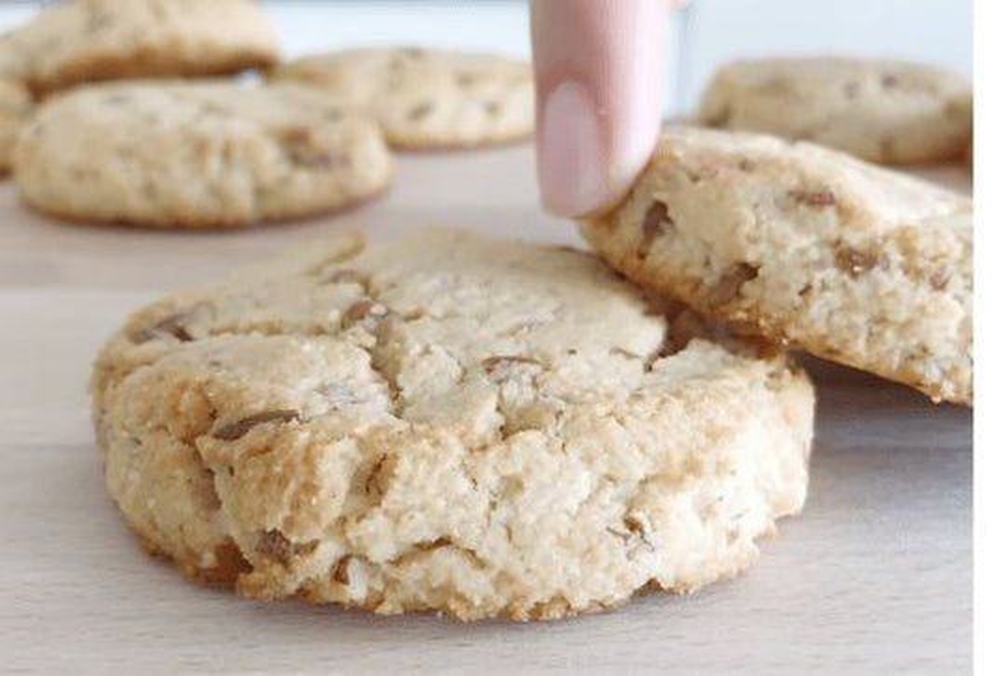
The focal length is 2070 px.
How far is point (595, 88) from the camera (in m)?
0.20
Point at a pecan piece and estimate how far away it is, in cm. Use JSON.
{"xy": [254, 421], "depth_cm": 18.2}
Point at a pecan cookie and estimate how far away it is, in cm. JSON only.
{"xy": [444, 432], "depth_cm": 17.9}
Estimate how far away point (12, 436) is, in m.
0.21
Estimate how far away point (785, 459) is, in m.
0.19
